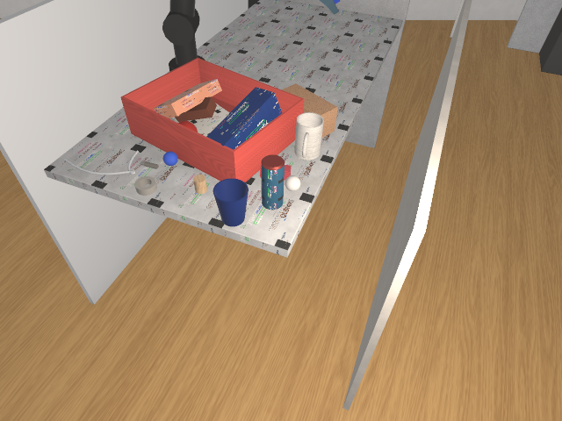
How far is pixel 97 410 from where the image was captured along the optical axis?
52.40 inches

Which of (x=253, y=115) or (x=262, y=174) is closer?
(x=262, y=174)

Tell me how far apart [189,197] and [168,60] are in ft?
2.766

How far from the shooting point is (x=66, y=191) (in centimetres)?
129.3

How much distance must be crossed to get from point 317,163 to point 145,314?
949 millimetres

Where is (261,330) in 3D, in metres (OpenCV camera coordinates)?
(-0.075, 0.458, 1.543)

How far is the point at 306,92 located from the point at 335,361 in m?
0.946

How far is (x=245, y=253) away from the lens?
180.0 cm

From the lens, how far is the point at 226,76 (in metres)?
1.237

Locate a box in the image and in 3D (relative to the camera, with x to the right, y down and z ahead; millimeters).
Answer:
(247,118), at (-83, -224, 988)

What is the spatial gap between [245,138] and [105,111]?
0.630m

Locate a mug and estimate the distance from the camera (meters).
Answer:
(308, 135), 1.052 meters

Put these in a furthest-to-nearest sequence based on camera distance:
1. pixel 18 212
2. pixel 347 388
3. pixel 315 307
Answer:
pixel 18 212
pixel 315 307
pixel 347 388

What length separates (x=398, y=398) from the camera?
4.529ft

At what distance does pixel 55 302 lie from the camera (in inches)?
63.18

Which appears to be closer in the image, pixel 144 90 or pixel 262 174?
pixel 262 174

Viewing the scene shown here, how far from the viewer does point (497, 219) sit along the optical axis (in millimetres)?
1983

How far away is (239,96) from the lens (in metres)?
1.255

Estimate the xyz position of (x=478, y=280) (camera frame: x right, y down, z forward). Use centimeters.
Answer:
(84.4, 29.9, 173.0)
